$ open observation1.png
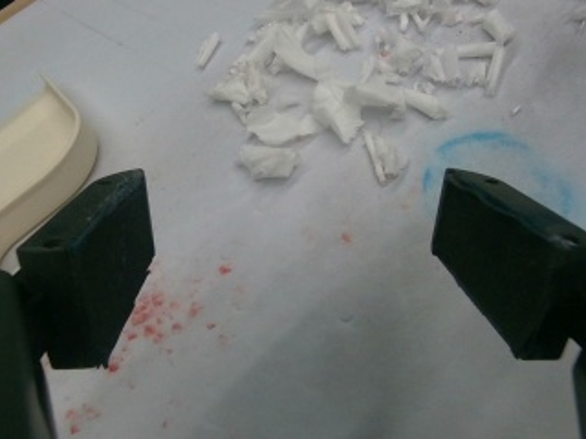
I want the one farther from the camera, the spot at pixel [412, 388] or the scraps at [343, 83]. The scraps at [343, 83]
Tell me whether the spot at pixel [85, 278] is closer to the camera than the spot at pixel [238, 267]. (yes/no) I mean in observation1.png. Yes
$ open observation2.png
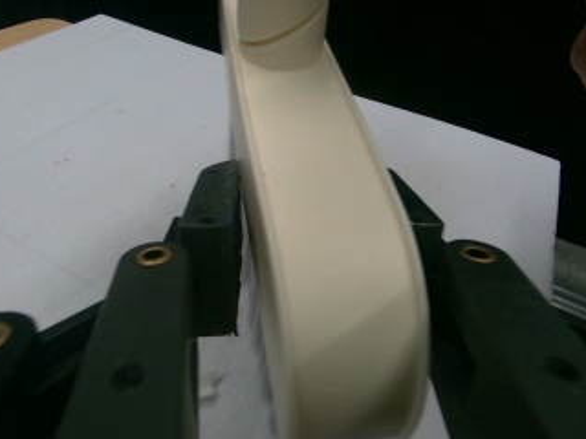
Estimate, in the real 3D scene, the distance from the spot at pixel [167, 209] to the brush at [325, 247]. About 18.9 cm
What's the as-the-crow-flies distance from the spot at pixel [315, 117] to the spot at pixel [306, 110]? About 0.3 cm
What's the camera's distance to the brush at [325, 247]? About 7.5 cm
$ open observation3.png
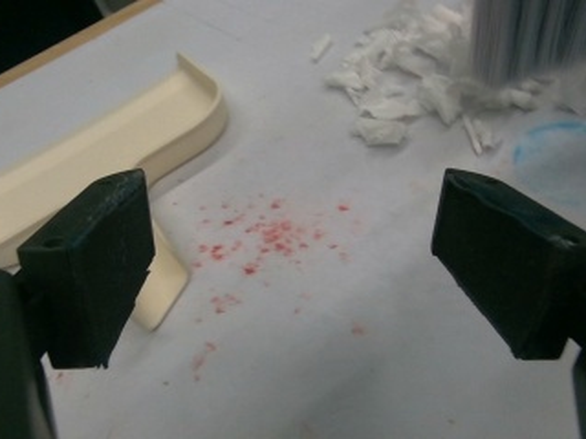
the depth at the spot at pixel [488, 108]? About 20.2 cm
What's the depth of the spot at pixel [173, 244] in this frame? About 19.0 cm
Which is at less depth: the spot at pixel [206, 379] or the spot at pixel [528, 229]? The spot at pixel [528, 229]
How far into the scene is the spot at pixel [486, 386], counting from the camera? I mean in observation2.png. About 6.0 cm
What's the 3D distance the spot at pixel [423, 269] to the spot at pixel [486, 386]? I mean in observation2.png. About 2.8 cm
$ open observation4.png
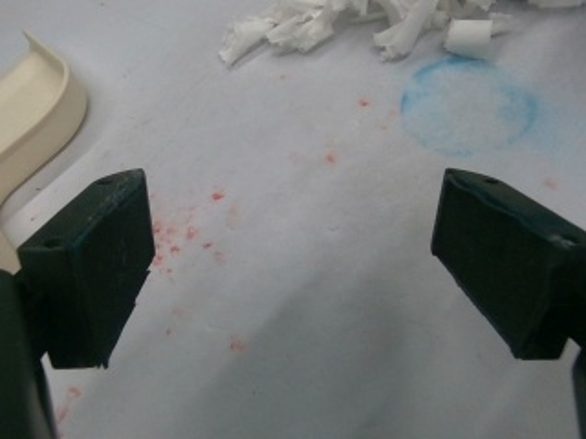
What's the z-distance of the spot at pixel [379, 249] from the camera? About 12.9 cm
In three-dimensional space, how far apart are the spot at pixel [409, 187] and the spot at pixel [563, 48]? About 8.2 cm
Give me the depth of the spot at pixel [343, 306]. About 12.2 cm
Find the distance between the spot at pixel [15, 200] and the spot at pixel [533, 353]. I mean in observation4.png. About 20.5 cm
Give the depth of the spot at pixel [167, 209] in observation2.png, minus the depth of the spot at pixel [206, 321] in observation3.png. 8.3 cm
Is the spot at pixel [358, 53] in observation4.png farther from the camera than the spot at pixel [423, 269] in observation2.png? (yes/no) Yes
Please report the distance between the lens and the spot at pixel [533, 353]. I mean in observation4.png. About 7.7 cm
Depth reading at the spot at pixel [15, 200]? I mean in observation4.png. About 17.8 cm
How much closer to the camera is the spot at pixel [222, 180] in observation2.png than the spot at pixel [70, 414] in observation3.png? 4.5 cm
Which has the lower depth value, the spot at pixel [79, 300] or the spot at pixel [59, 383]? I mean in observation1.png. The spot at pixel [79, 300]
